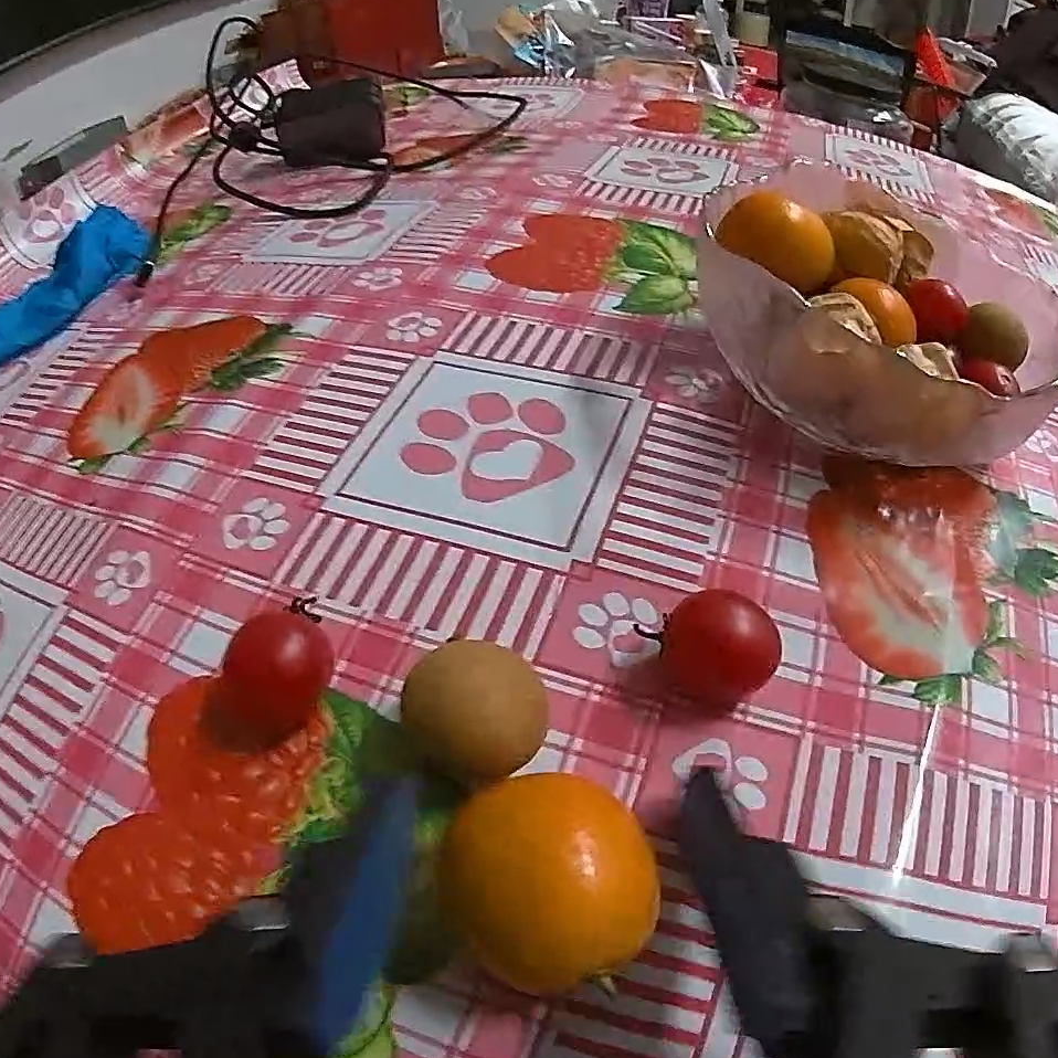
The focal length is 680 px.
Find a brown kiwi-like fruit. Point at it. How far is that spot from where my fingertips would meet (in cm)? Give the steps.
Where the fingertips would meet: at (552, 796), depth ≈ 12.9 cm
Brown kiwi-like fruit: at (474, 708), depth ≈ 11.3 cm
Ahead = object depth - fingertip depth = 11.3 - 12.9 = -1.6 cm
Right of the fingertips ≈ -1.3 cm
Down from the fingertips ≈ -2.0 cm
Distance = sqrt(ahead^2 + right^2 + down^2) = sqrt((-1.6)^2 + (-1.3)^2 + (-2.0)^2) = 2.9 cm
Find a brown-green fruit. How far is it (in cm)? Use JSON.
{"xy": [995, 334], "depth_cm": 16.6}
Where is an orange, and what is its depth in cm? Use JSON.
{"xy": [548, 877], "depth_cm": 8.9}
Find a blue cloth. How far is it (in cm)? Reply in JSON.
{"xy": [106, 244], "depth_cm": 24.7}
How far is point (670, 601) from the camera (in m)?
0.150
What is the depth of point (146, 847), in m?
0.117
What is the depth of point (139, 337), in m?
0.224
